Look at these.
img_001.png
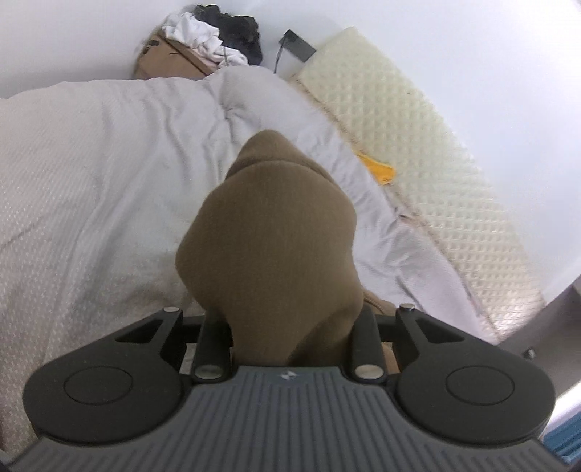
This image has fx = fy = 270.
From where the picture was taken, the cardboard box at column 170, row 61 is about 0.798 m away.
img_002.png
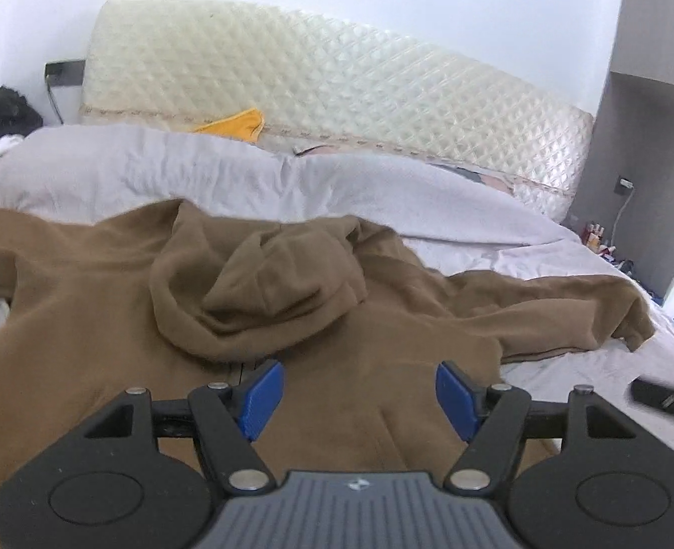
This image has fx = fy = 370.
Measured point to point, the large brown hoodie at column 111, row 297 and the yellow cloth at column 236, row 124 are 0.674 m apart.
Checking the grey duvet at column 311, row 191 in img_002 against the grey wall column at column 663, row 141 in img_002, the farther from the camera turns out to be the grey wall column.
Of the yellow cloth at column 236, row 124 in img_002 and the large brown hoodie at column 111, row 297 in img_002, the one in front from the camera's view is the large brown hoodie.
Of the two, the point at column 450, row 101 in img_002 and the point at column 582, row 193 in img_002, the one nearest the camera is the point at column 450, row 101 in img_002.
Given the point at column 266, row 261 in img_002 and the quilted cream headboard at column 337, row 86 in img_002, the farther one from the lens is the quilted cream headboard at column 337, row 86 in img_002.
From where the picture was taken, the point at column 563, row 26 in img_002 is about 1.034 m away.
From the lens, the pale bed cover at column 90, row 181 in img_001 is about 0.269 m away.
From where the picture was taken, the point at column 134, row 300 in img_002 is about 0.422 m away.
